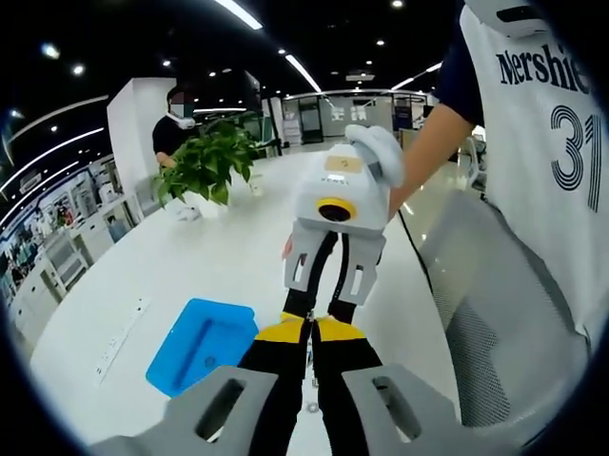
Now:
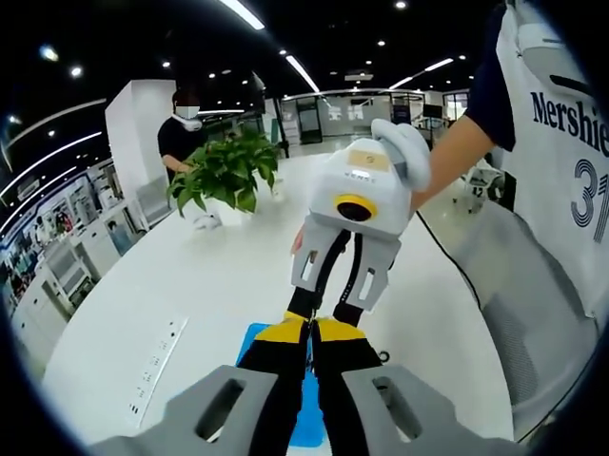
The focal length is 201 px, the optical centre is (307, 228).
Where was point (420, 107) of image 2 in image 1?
[421, 109]
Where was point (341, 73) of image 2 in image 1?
[342, 73]
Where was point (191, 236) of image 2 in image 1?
[174, 227]
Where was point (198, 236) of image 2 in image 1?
[180, 227]
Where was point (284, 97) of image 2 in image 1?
[286, 96]
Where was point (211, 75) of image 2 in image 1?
[212, 74]
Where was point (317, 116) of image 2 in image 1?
[318, 116]
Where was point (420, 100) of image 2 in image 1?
[422, 101]
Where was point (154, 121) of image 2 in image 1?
[153, 118]
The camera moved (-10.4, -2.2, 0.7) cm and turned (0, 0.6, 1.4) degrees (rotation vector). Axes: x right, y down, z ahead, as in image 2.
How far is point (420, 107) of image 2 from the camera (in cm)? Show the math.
Match in image 1: (421, 109)
Lens distortion: too large to triangulate
Estimated depth: about 463.1 cm
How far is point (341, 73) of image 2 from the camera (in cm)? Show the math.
Match in image 1: (342, 73)
Lens distortion: too large to triangulate
Estimated depth: about 423.4 cm
